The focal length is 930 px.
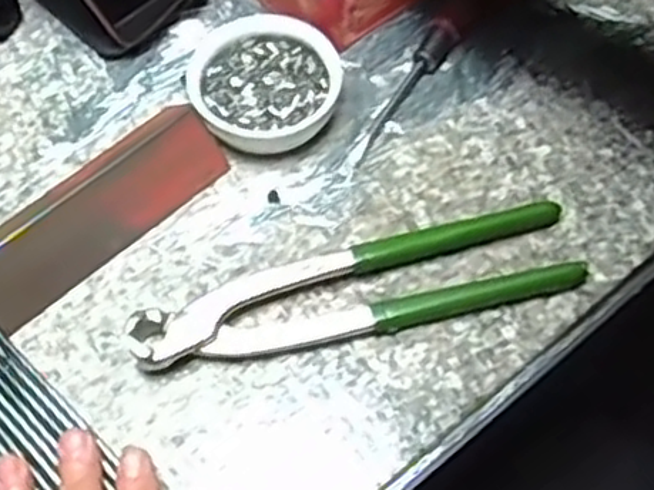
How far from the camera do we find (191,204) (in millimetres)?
440

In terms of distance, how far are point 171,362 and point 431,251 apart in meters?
0.127

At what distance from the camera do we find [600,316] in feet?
1.409

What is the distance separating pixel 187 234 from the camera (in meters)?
0.433

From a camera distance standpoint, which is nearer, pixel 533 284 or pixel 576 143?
pixel 533 284

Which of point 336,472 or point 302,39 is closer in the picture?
point 336,472

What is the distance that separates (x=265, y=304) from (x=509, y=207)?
0.125m

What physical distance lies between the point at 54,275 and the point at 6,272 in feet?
0.069

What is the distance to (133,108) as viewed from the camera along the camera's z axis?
467 mm

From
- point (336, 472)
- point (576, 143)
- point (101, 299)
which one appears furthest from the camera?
point (576, 143)

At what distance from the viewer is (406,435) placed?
1.270ft

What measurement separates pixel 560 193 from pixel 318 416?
16.0 cm

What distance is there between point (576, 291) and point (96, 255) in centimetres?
21.9

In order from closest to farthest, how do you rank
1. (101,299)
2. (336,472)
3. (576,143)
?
1. (336,472)
2. (101,299)
3. (576,143)

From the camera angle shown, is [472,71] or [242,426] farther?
[472,71]

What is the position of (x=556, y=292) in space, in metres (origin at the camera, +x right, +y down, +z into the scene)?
(0.102, 0.021, 0.416)

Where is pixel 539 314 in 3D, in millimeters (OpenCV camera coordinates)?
(94, 31, 414)

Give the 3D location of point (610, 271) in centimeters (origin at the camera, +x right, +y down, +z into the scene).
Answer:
(12.8, 1.2, 42.3)

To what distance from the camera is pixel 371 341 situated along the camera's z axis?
403mm

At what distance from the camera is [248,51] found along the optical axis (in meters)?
0.468

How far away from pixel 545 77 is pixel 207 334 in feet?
0.729

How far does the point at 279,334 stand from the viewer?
0.406m

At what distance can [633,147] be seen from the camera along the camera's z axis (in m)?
0.458
